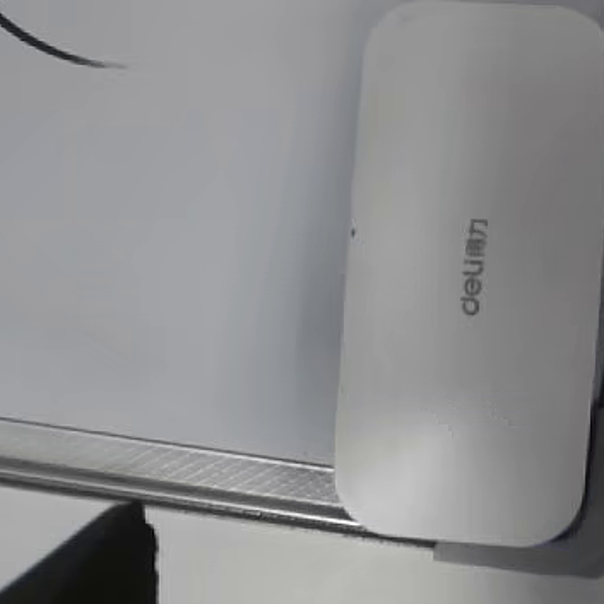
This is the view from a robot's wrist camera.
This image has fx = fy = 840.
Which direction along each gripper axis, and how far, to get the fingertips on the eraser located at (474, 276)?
2.2 cm right, 0.6 cm up and 11.4 cm forward, relative to the hand.
